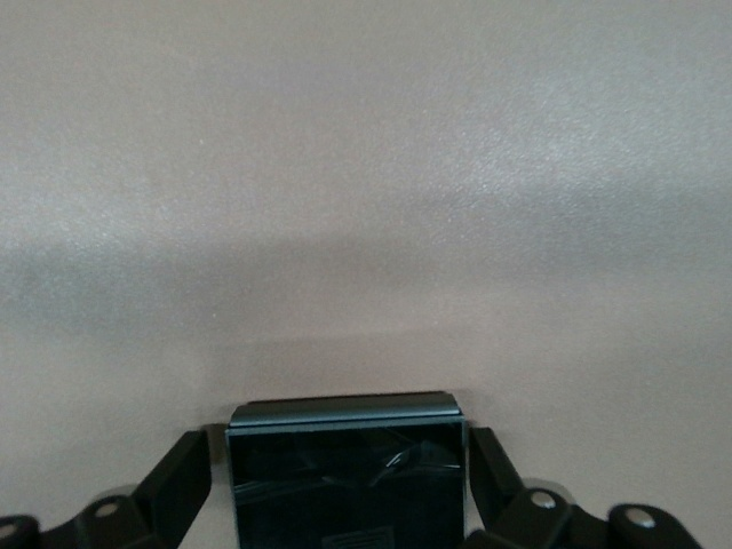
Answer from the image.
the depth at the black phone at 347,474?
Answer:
128 millimeters.
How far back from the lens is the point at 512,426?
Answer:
149 millimeters.
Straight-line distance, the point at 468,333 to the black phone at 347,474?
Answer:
57 millimeters.
